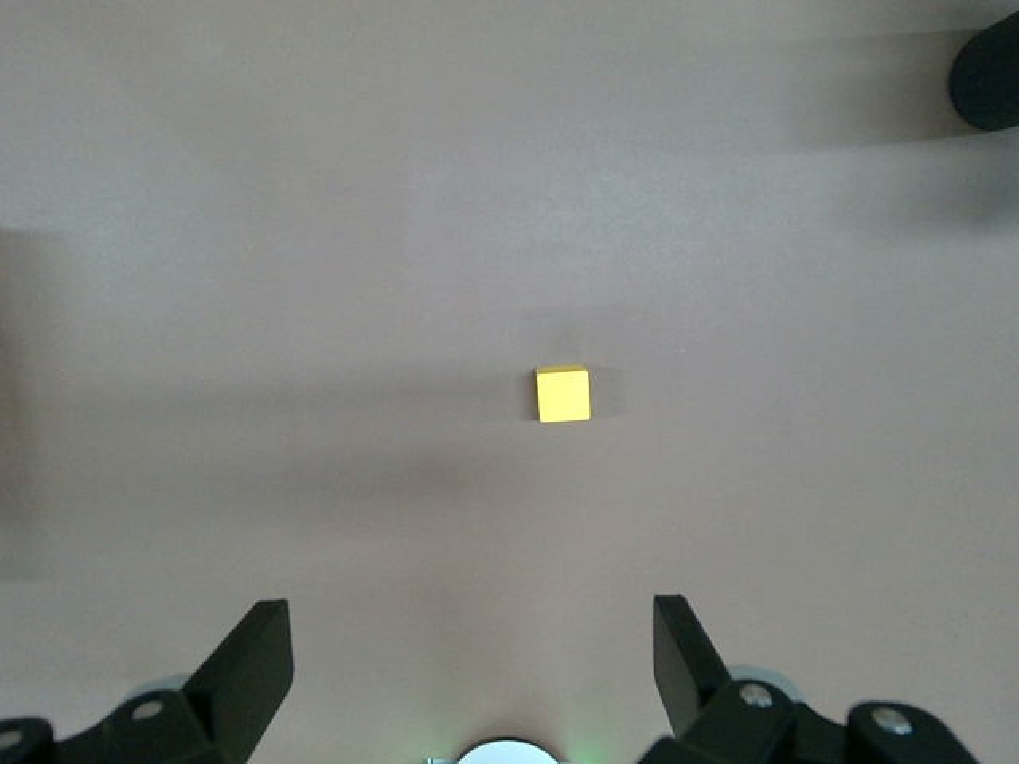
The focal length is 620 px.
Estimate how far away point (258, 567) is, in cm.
69.3
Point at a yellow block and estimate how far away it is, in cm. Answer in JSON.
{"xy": [564, 385], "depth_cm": 60.1}
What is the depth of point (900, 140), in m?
0.60
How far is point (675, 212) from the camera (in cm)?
61.6
